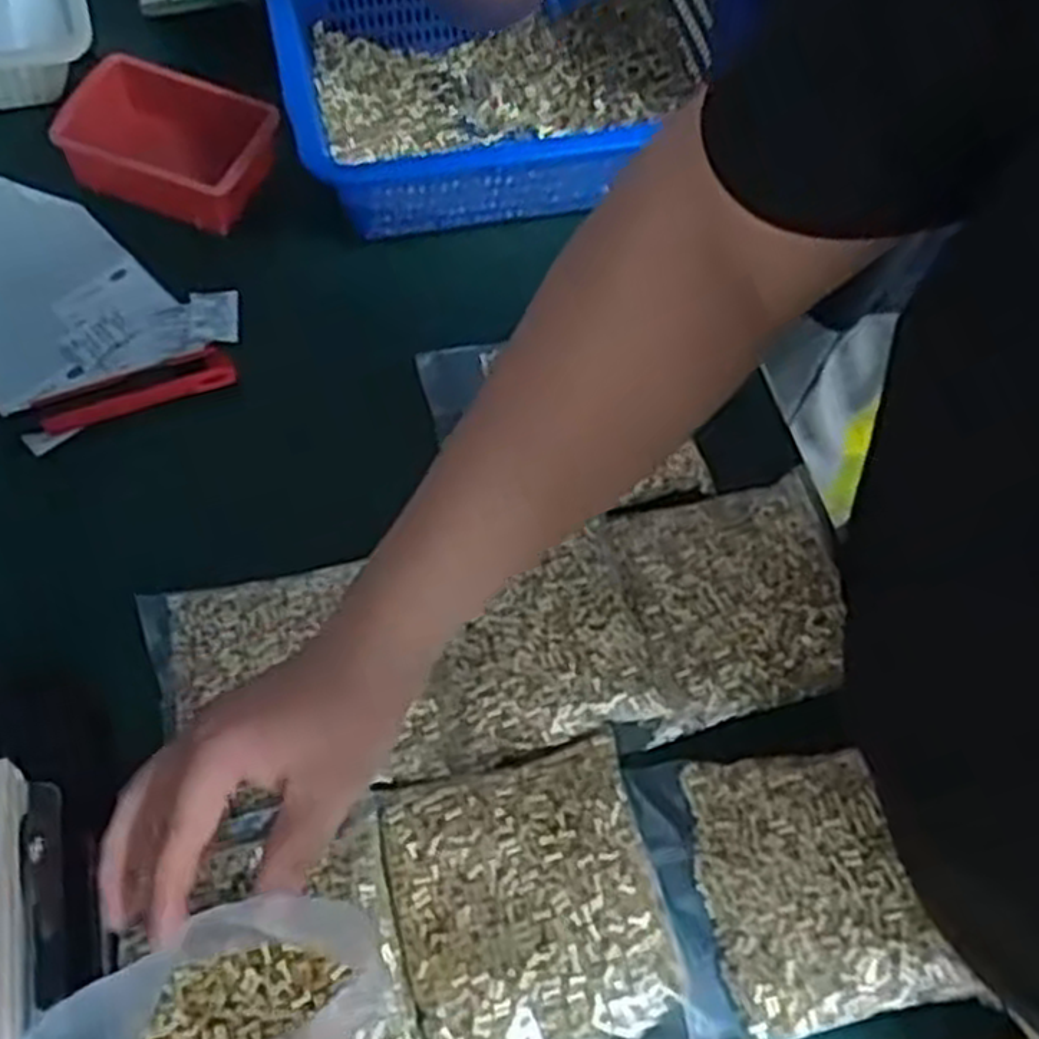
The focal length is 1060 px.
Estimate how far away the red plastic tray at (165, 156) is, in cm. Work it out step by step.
Opposite edges: (60, 107), (266, 179)
True size: about 16.4 cm
Size in pixels = sqrt((266 - 60)^2 + (179 - 107)^2) = 218 px
Depth = focal length * true size / size in pixels = 1060 * 16.4 / 218 = 79.7 cm
